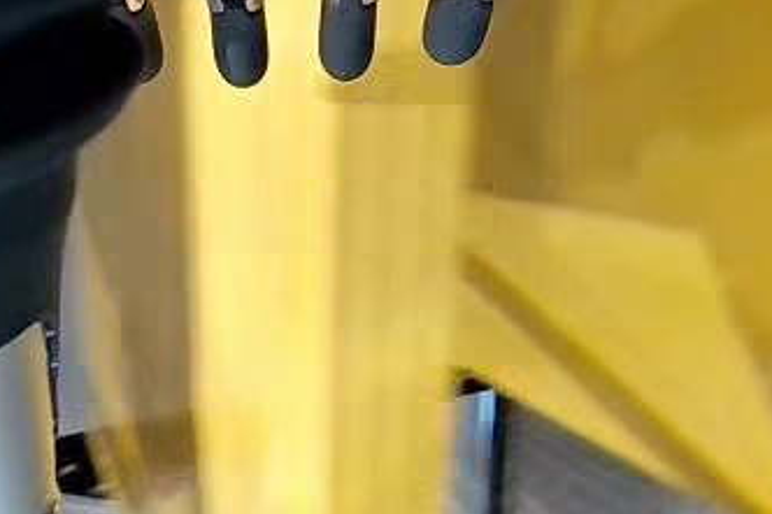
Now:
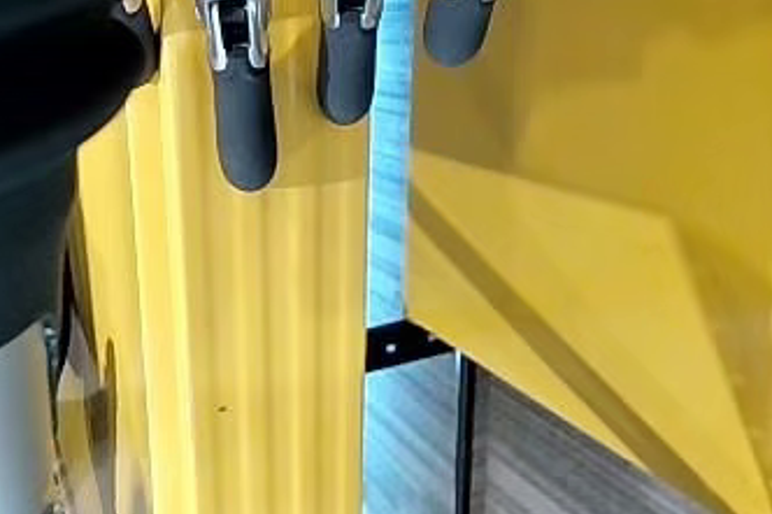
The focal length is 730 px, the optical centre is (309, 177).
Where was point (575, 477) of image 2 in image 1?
out of view
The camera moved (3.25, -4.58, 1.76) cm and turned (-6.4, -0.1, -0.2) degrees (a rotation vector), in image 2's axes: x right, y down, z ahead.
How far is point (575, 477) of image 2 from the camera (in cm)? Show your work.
In image 1: out of view, so can't triangulate
Depth ≈ 81.5 cm
